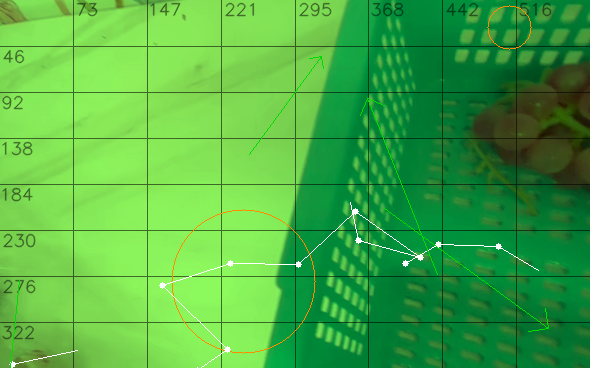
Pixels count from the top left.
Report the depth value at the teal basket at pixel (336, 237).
about 19 centimetres
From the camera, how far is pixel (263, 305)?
about 26 centimetres
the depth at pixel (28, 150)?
about 34 centimetres
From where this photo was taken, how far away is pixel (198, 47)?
about 35 centimetres
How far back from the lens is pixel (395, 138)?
about 26 centimetres
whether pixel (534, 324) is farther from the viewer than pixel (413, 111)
no
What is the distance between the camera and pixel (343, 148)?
about 19 centimetres
